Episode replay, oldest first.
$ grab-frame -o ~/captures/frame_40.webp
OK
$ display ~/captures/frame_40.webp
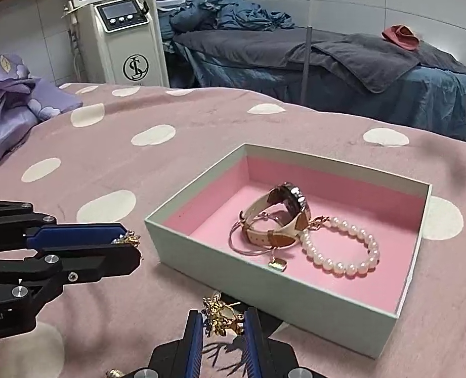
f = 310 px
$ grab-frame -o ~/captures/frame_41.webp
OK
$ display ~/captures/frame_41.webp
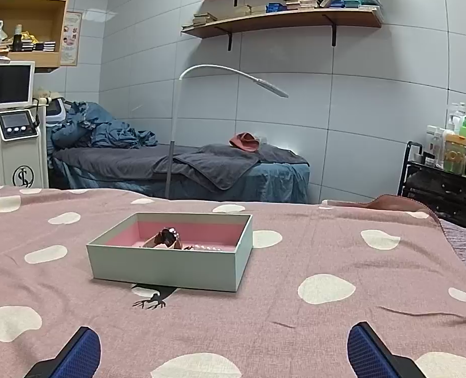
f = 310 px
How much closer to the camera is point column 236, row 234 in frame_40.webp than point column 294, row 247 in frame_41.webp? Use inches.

6.9 inches

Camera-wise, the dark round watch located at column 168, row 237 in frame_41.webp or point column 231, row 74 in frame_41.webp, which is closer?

the dark round watch located at column 168, row 237 in frame_41.webp

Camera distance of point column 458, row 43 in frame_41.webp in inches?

41.5 inches

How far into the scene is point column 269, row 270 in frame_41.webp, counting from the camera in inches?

15.5 inches

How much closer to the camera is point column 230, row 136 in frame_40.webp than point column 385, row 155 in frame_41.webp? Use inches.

36.6 inches

